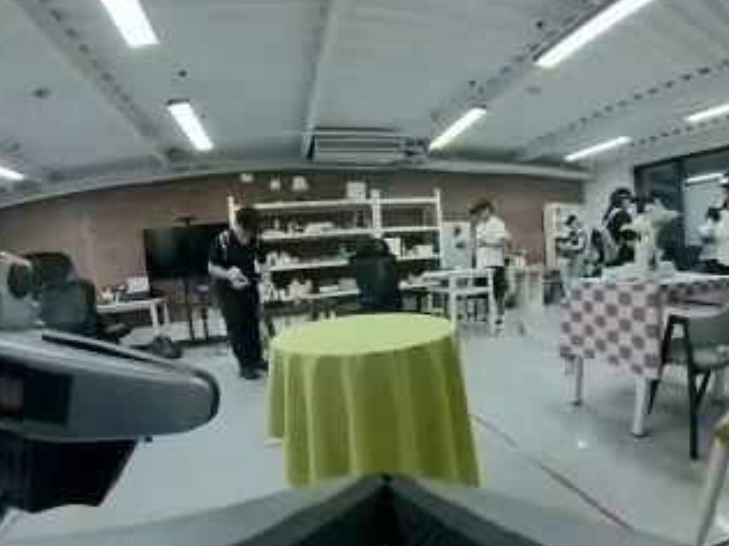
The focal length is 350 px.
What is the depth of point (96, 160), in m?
4.05
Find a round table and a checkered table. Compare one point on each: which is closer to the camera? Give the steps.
Round table: at (373, 389), depth ≈ 88.3 cm
Checkered table: at (651, 313), depth ≈ 137.0 cm
Comparison: 88.3 < 137.0
Closer: round table
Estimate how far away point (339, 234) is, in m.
4.87
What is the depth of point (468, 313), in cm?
484.0
